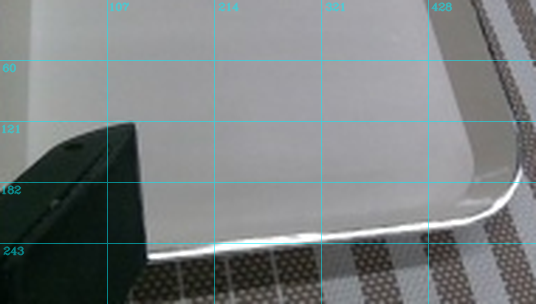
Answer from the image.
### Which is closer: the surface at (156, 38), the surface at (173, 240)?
the surface at (173, 240)

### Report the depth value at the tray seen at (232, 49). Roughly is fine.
20 cm

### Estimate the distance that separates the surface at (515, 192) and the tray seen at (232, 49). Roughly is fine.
10 cm

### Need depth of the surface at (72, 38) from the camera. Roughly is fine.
19 cm

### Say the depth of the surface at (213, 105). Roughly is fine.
19 cm

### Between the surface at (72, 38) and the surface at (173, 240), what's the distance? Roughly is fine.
7 cm

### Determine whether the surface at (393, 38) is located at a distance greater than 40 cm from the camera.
no

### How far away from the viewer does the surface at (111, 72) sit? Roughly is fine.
19 cm

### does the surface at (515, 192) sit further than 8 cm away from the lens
yes

